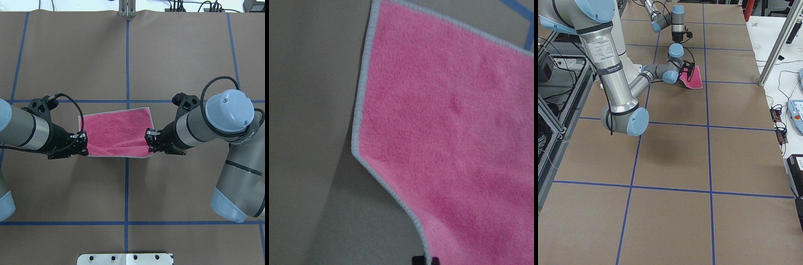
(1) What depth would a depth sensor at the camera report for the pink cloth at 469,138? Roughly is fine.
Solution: Roughly 10 inches from the viewpoint.
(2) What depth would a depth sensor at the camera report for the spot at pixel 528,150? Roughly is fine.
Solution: Roughly 11 inches from the viewpoint.
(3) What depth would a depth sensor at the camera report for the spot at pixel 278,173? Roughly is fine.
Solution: Roughly 7 inches from the viewpoint.
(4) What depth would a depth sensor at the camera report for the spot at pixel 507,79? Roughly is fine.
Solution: Roughly 10 inches from the viewpoint.
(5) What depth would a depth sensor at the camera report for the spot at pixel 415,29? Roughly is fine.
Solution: Roughly 8 inches from the viewpoint.
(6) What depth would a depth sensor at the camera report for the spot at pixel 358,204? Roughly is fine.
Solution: Roughly 8 inches from the viewpoint.
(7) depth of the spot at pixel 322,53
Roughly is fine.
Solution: The spot at pixel 322,53 sits about 8 inches away.
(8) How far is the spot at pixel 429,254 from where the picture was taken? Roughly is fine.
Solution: 6 inches.
